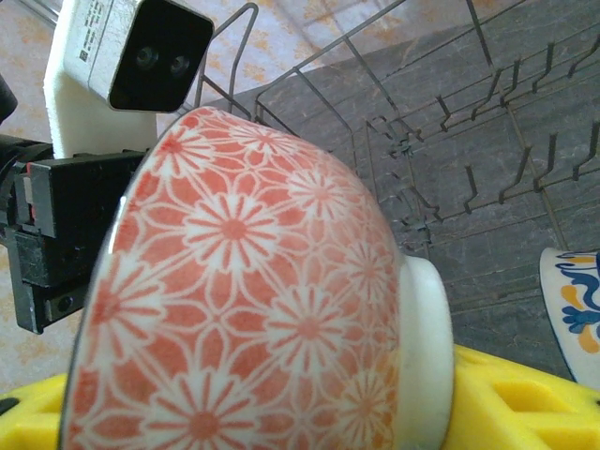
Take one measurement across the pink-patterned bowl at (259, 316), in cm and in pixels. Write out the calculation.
Physical span ≈ 6.6 cm
Edges: (93, 278), (438, 279)
Span in the image = √((438 - 93)² + (279 - 278)²) = 345 px
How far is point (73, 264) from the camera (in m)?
0.133
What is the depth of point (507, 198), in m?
0.362
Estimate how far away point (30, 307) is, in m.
0.132
